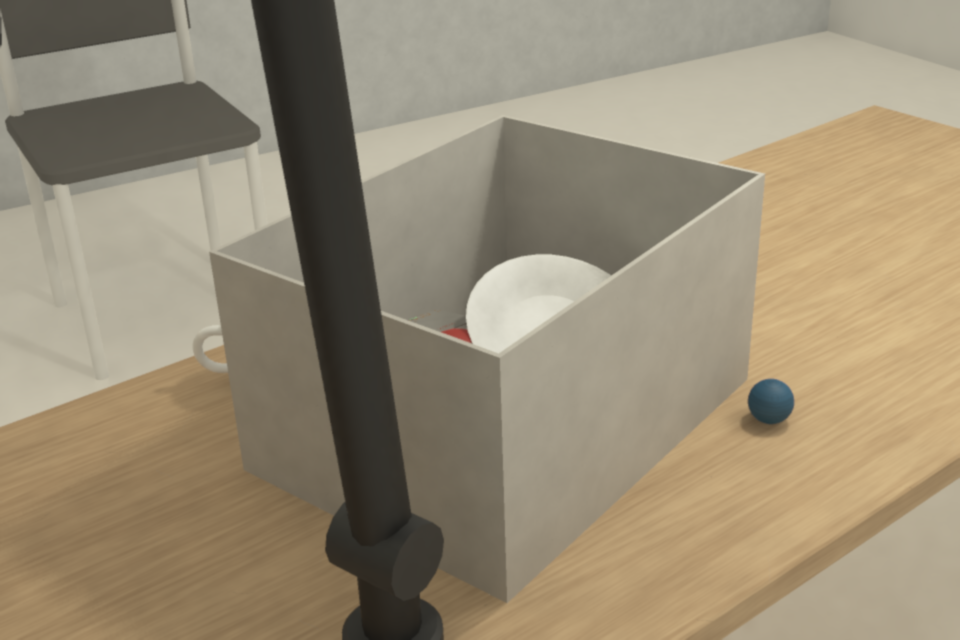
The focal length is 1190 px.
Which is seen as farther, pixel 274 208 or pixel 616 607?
pixel 274 208

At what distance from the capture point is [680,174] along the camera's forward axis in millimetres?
1138

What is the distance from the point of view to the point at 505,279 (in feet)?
3.845

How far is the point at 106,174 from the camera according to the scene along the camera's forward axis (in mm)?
2280

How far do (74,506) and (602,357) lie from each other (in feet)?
1.590

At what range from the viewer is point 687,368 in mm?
1067

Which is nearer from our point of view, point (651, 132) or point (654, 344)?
point (654, 344)

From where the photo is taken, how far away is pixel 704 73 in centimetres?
412.6

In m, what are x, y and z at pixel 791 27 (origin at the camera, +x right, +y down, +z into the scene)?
(1.160, -1.089, 4.439)

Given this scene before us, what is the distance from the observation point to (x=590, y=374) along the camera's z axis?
92.4cm

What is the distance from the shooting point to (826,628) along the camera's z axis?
1.761m

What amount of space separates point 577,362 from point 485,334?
9.25 inches

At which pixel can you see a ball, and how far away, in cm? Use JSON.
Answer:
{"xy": [771, 401], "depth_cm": 109.5}

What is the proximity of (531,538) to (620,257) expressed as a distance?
396mm

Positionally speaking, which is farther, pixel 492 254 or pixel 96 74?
pixel 96 74

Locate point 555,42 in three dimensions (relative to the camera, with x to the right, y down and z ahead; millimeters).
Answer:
(250, -918, 3943)

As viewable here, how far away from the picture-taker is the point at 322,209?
656mm

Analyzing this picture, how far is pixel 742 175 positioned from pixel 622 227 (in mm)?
152
